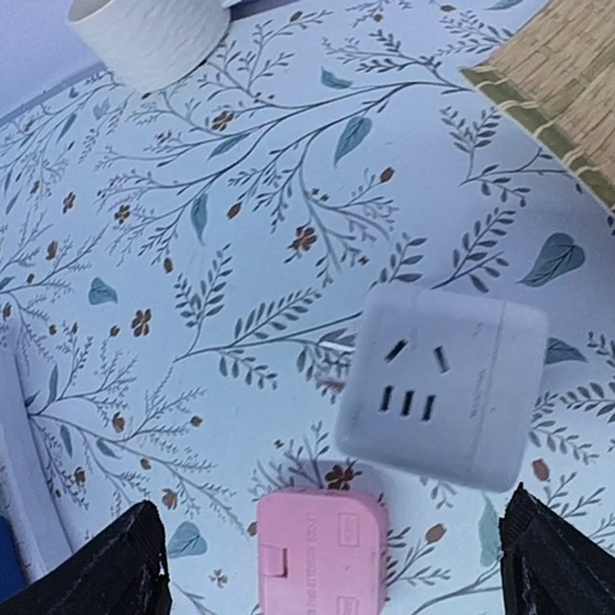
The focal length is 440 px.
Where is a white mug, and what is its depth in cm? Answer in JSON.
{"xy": [150, 41], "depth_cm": 23.5}
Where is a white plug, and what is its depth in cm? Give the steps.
Position in the image: (441, 391)
Endpoints: (422, 474), (463, 295)
Apparent span = √((463 − 422)² + (474 − 295)²) = 184 px
Actual span ≈ 5.3 cm
Depth = focal length × actual span / apparent span = 440 × 5.3 / 184 = 12.7 cm
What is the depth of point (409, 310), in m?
0.128
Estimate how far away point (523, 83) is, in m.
0.160
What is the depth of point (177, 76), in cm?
26.8
